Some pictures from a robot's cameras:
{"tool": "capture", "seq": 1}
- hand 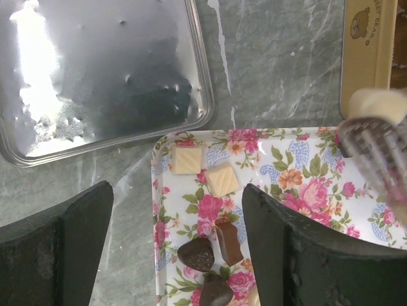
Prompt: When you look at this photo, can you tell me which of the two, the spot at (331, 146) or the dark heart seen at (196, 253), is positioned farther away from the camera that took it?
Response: Of the two, the spot at (331, 146) and the dark heart seen at (196, 253), the farther is the spot at (331, 146).

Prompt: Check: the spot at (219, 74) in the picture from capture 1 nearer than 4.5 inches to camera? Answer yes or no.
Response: no

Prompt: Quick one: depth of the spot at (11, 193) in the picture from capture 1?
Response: The depth of the spot at (11, 193) in the picture from capture 1 is 9.0 inches.

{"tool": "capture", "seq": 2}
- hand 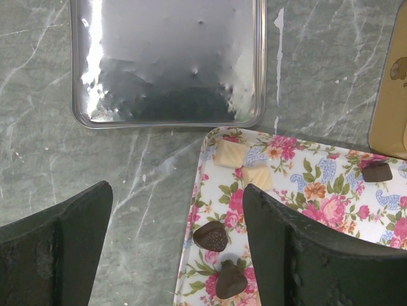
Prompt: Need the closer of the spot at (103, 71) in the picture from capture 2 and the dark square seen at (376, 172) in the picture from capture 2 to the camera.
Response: When the spot at (103, 71) in the picture from capture 2 and the dark square seen at (376, 172) in the picture from capture 2 are compared by distance to the camera, the closer is the spot at (103, 71) in the picture from capture 2.

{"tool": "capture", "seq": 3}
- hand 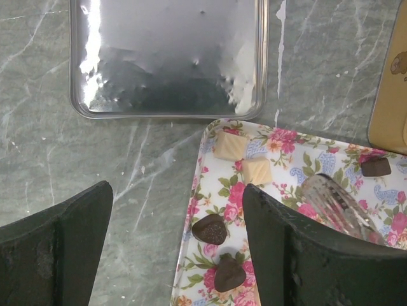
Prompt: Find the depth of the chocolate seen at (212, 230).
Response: From the lens, the chocolate seen at (212, 230) is about 10.6 inches away.

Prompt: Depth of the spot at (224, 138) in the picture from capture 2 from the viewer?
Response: The spot at (224, 138) in the picture from capture 2 lies at roughly 11.2 inches from the camera.

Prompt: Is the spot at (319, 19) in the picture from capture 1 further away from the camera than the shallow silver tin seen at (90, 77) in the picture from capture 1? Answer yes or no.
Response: yes

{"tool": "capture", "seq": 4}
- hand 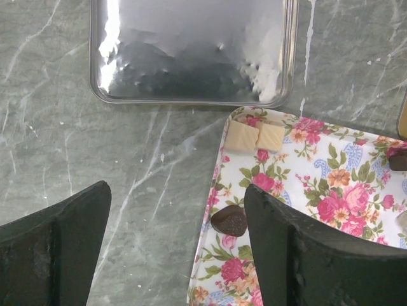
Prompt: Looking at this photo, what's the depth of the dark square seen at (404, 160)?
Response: By my estimate, the dark square seen at (404, 160) is 11.4 inches from the camera.

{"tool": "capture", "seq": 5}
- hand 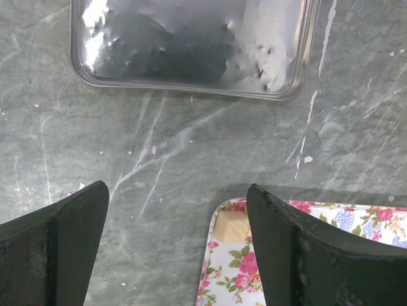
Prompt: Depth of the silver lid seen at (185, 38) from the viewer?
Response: The photo places the silver lid seen at (185, 38) at a depth of 8.4 inches.

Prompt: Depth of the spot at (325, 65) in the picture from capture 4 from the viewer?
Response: The spot at (325, 65) in the picture from capture 4 appears at a camera distance of 11.1 inches.

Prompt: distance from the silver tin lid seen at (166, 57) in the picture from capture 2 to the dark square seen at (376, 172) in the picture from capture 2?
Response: The silver tin lid seen at (166, 57) in the picture from capture 2 and the dark square seen at (376, 172) in the picture from capture 2 sit about 9.8 inches from each other.

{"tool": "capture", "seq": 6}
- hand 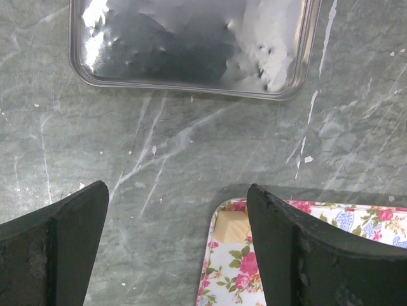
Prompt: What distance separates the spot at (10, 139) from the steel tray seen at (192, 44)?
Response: The Euclidean distance from the spot at (10, 139) to the steel tray seen at (192, 44) measures 6.3 inches.

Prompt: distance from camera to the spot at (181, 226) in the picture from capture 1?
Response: The spot at (181, 226) in the picture from capture 1 appears at a camera distance of 10.2 inches.

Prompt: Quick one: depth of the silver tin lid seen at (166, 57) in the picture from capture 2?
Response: The photo places the silver tin lid seen at (166, 57) in the picture from capture 2 at a depth of 10.5 inches.

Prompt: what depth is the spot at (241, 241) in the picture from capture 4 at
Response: Along the camera's viewing axis, the spot at (241, 241) in the picture from capture 4 is 11.1 inches out.

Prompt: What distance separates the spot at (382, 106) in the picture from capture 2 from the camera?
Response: The depth of the spot at (382, 106) in the picture from capture 2 is 12.3 inches.

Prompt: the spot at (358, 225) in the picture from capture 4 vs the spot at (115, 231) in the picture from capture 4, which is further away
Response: Between the spot at (358, 225) in the picture from capture 4 and the spot at (115, 231) in the picture from capture 4, the greater distance from the camera belongs to the spot at (358, 225) in the picture from capture 4.

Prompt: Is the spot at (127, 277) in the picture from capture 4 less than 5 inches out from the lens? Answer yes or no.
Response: no

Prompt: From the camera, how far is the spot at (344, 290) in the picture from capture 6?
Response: The camera is separated from the spot at (344, 290) in the picture from capture 6 by 2.3 inches.

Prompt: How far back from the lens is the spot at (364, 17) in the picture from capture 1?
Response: The photo places the spot at (364, 17) in the picture from capture 1 at a depth of 10.2 inches.

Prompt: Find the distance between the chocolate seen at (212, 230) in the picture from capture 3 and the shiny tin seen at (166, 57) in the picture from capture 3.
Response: The distance from the chocolate seen at (212, 230) in the picture from capture 3 to the shiny tin seen at (166, 57) in the picture from capture 3 is 6.8 inches.

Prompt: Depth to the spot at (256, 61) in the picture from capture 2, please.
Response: The depth at the spot at (256, 61) in the picture from capture 2 is 11.2 inches.

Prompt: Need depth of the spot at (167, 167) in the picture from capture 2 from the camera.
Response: The spot at (167, 167) in the picture from capture 2 is at a depth of 10.8 inches.

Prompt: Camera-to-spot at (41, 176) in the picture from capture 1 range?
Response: The depth at the spot at (41, 176) in the picture from capture 1 is 9.2 inches.

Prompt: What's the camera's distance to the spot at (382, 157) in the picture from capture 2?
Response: From where the picture was taken, the spot at (382, 157) in the picture from capture 2 is about 12.1 inches away.

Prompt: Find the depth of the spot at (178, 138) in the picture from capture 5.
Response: The camera sees the spot at (178, 138) in the picture from capture 5 at a depth of 9.1 inches.

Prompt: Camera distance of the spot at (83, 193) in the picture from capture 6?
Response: The spot at (83, 193) in the picture from capture 6 is at a depth of 4.6 inches.

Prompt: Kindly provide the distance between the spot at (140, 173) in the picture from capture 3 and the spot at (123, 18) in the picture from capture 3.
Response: A string stretched from the spot at (140, 173) in the picture from capture 3 to the spot at (123, 18) in the picture from capture 3 would measure 5.8 inches.

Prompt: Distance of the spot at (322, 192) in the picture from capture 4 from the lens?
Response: Along the camera's viewing axis, the spot at (322, 192) in the picture from capture 4 is 11.5 inches out.

